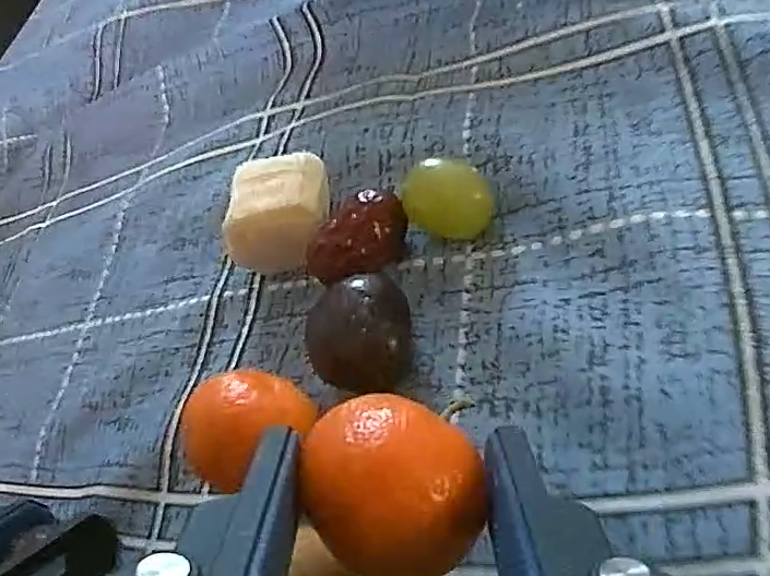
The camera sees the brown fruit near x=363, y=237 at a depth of 18.1 centimetres.
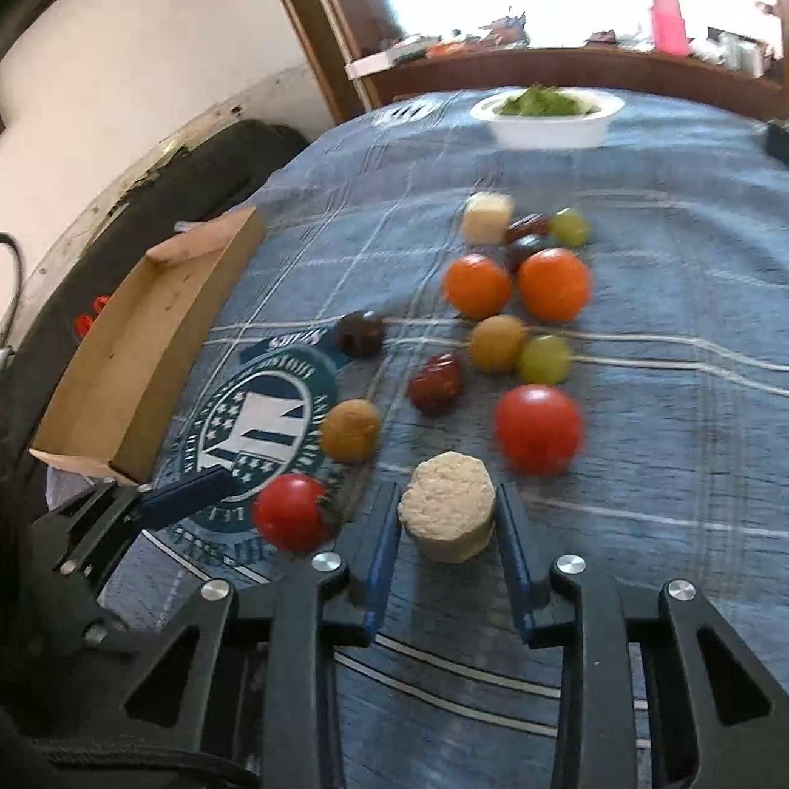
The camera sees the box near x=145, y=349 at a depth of 27.3 centimetres.
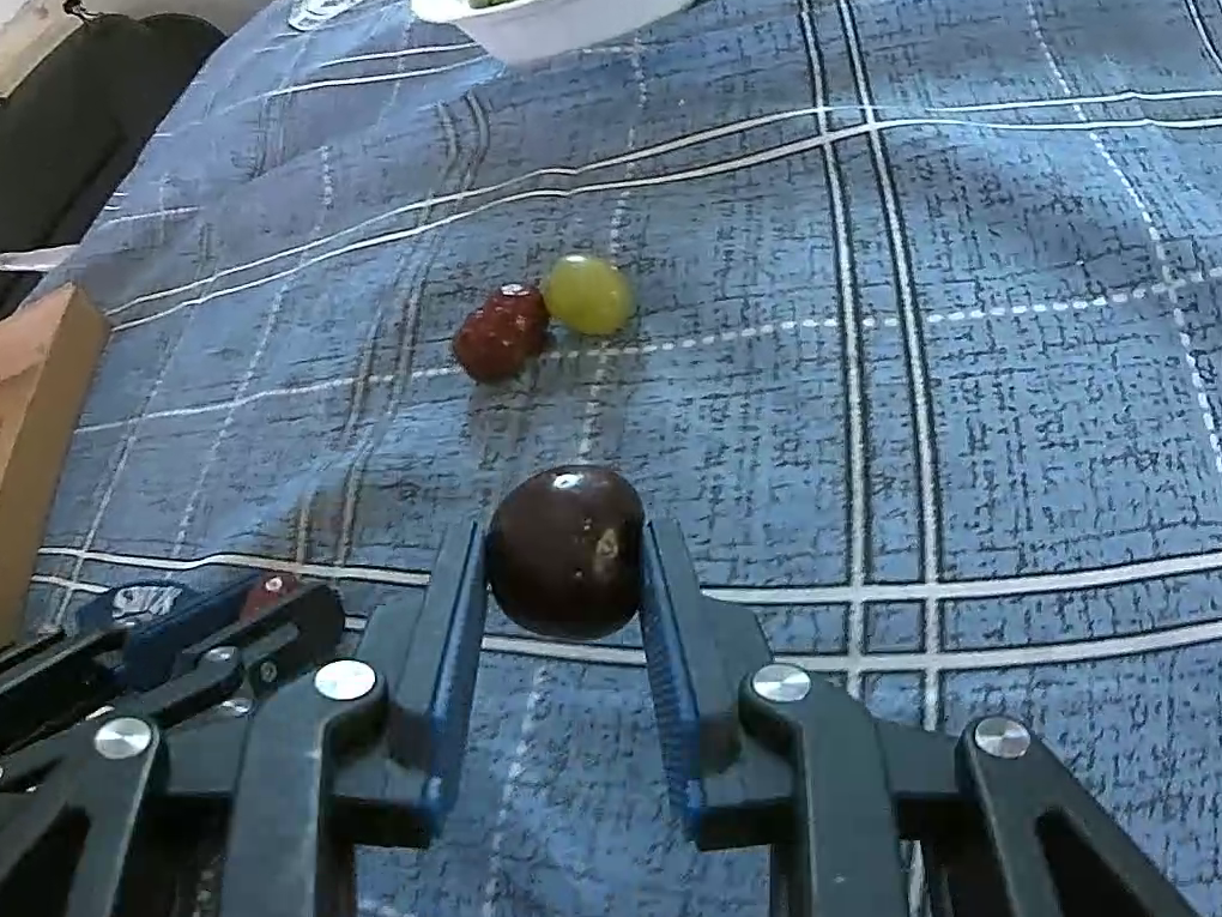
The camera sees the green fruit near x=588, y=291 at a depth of 19.9 centimetres.
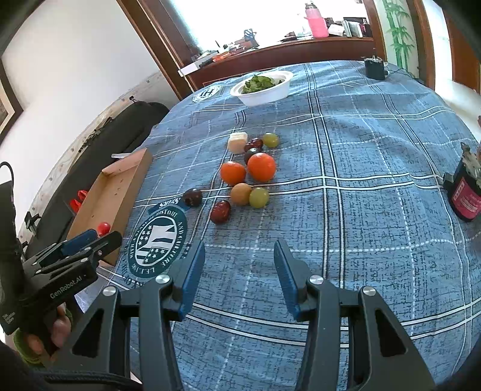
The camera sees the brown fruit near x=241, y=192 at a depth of 21.0 centimetres.
